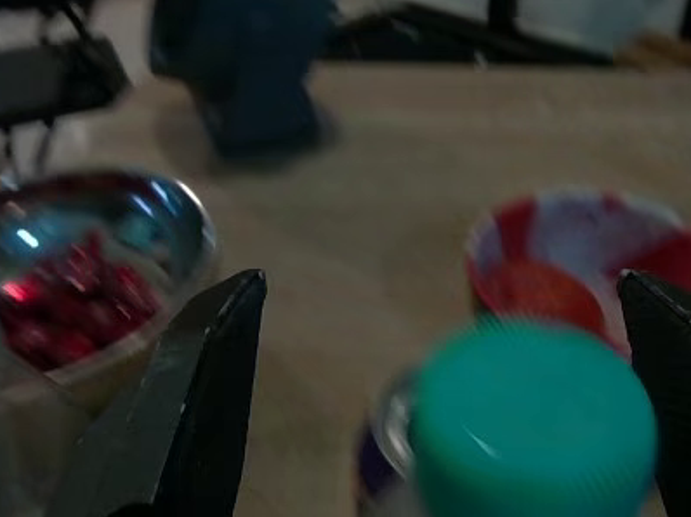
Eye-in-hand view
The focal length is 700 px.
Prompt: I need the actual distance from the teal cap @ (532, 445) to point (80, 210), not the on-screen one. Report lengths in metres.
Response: 0.363 metres

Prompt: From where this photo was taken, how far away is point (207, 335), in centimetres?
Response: 8.3 centimetres

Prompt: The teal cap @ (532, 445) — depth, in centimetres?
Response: 7.7 centimetres

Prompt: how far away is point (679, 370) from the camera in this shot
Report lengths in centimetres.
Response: 8.4 centimetres

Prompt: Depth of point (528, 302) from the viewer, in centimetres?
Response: 33.8 centimetres

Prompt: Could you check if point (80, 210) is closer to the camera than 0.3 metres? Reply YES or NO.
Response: NO

